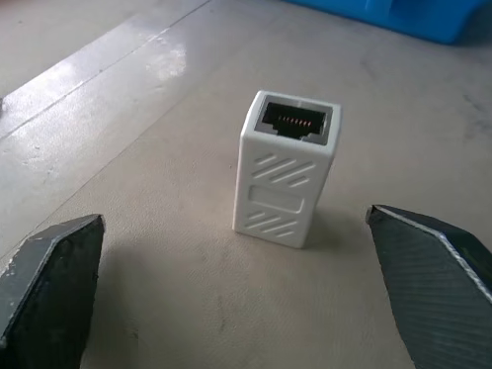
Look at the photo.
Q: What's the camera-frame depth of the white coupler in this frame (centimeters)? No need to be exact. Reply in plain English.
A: As far as I can tell, the white coupler is 9 centimeters from the camera.
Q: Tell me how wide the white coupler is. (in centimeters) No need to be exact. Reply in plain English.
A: The white coupler is roughly 2 centimeters across.
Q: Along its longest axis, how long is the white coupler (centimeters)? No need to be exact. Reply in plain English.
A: The span of the white coupler along its longest direction is 4 centimeters.
